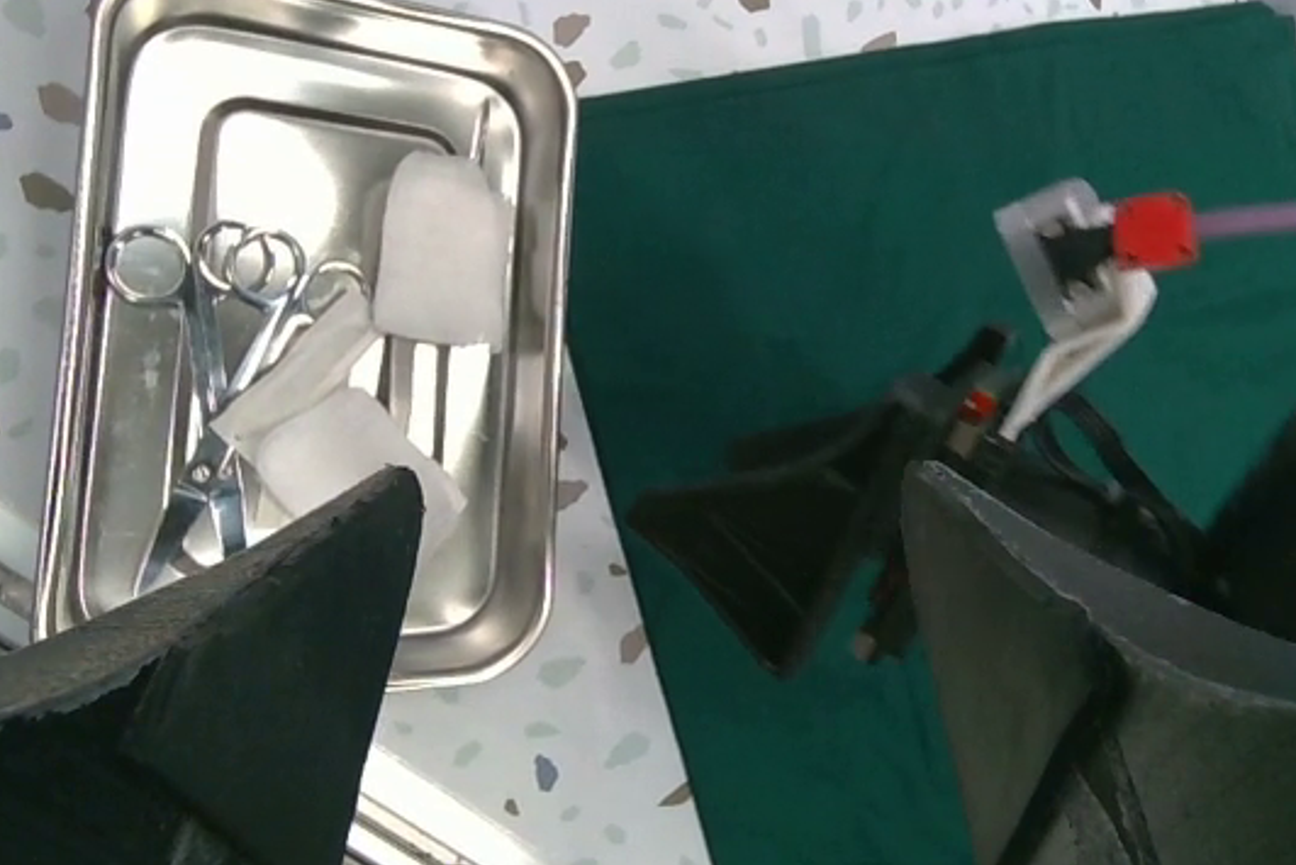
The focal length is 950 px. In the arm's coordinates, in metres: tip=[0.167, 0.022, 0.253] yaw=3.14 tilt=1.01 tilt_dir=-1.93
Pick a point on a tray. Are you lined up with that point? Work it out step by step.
Tray: at (257, 96)
Going straight down, the gripper lands at: (380, 427)
Gap right in the image ≈ -0.045 m
Gap up in the image ≈ 0.121 m
Image right, in the arm's axes = (cos(yaw), sin(yaw)) = (cos(3.14), sin(3.14)) = (-1.000, 0.002)
Image up, in the arm's axes = (-sin(yaw), cos(yaw)) = (-0.002, -1.000)
Move = gap right × image right + gap up × image up = -0.045 × (-1.000, 0.002) + 0.121 × (-0.002, -1.000) = (0.045, -0.121) m
New position = tip + move = (0.167, 0.022) + (0.045, -0.121) = (0.212, -0.099) m
Length of the move = √(0.045² + (-0.121)²) = 0.129 m
Lined up (within 0.02 m)? 0.129 ≥ 0.02, so no
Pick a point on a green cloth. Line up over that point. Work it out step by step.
Green cloth: at (788, 247)
Going straight down, the gripper lands at: (380, 427)
Gap right in the image ≈ 0.190 m
Gap up in the image ≈ 0.082 m
Image right, in the arm's axes = (cos(yaw), sin(yaw)) = (cos(3.14), sin(3.14)) = (-1.000, 0.002)
Image up, in the arm's axes = (-sin(yaw), cos(yaw)) = (-0.002, -1.000)
Move = gap right × image right + gap up × image up = 0.190 × (-1.000, 0.002) + 0.082 × (-0.002, -1.000) = (-0.190, -0.082) m
New position = tip + move = (0.167, 0.022) + (-0.190, -0.082) = (-0.023, -0.060) m
Length of the move = √((-0.190)² + (-0.082)²) = 0.207 m
Lined up to begin with (within 0.02 m)? 0.207 ≥ 0.02, so no
